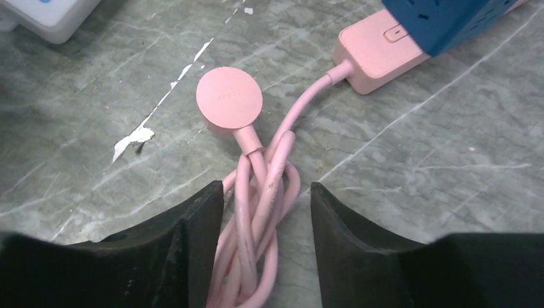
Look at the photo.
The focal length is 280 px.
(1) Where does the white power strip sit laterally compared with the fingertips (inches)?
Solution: Left 5.4 inches.
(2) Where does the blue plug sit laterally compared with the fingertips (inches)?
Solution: Right 4.1 inches.
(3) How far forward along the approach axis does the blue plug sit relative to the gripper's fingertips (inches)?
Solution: 3.3 inches.
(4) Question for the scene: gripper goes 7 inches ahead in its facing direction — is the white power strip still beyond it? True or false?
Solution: False.
